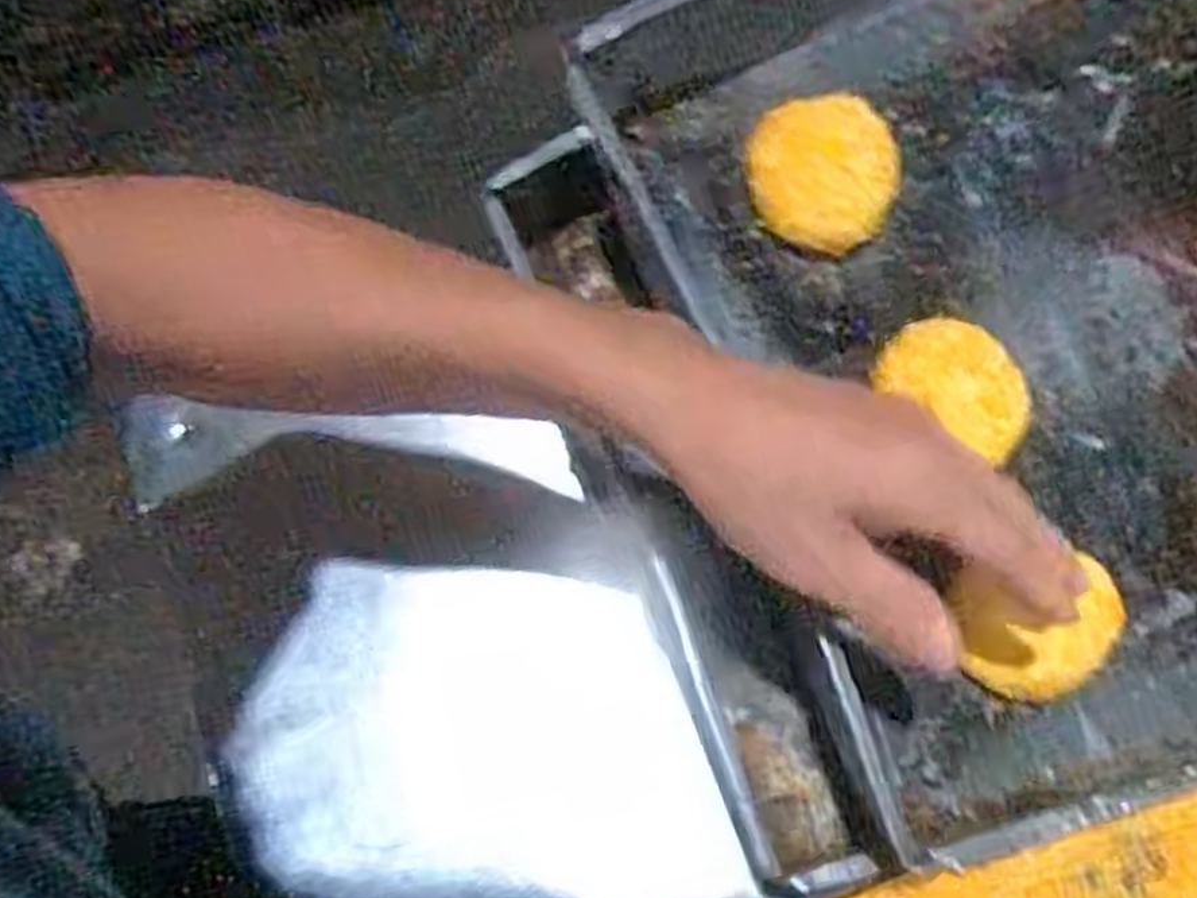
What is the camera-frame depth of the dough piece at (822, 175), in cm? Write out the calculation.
Opposite edges: (828, 93), (828, 257)
Actual size parallel to the image plane ≈ 7.2 cm
Apparent size = 257 − 93 = 164 px
Focal length ≈ 1000 px
Distance from the camera = focal length × actual size / apparent size = 1000 × 7.2 / 164 = 43.9 cm
